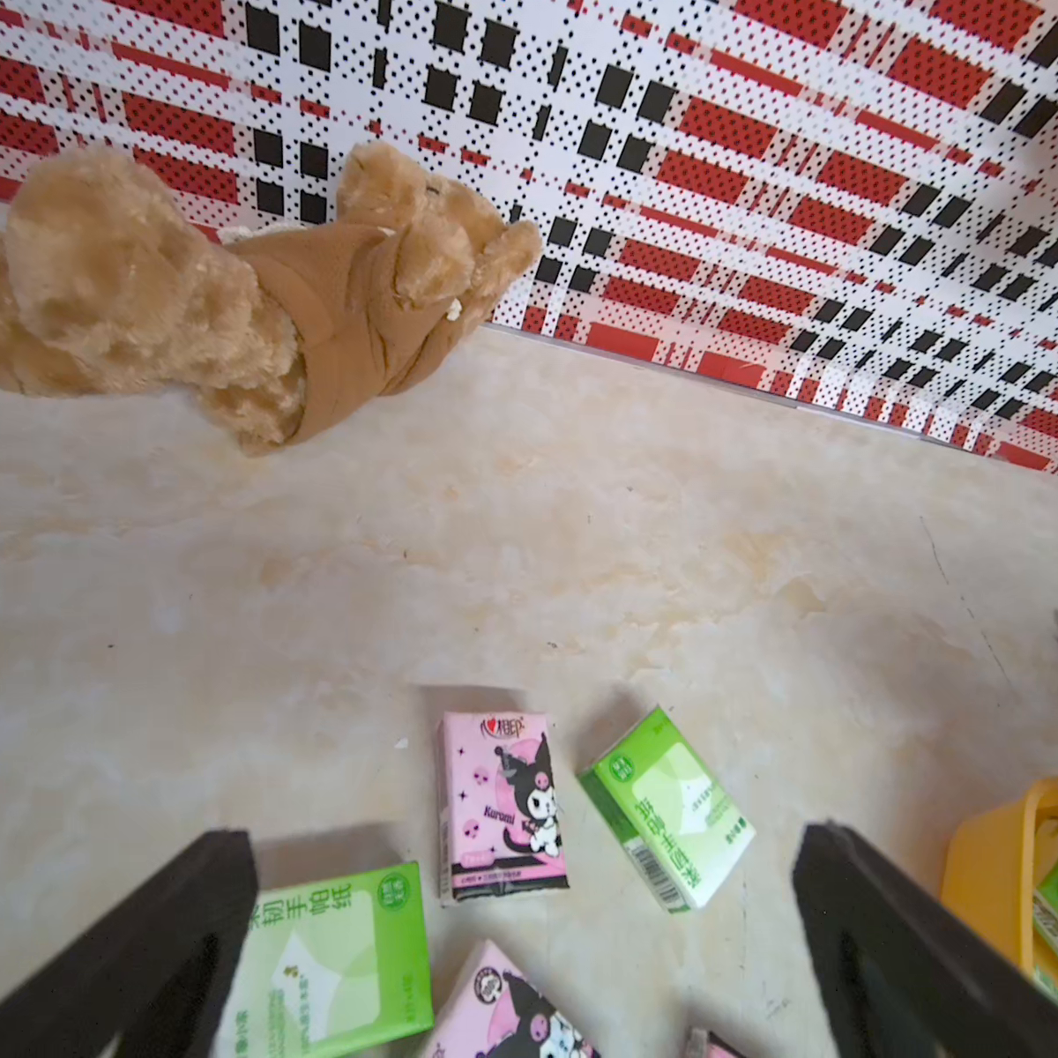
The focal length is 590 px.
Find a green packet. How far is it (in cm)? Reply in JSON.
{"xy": [681, 828], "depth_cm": 28.0}
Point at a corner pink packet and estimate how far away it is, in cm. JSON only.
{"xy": [499, 817], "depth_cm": 25.9}
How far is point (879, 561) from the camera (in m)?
0.474
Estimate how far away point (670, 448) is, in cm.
47.3
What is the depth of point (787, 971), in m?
0.286
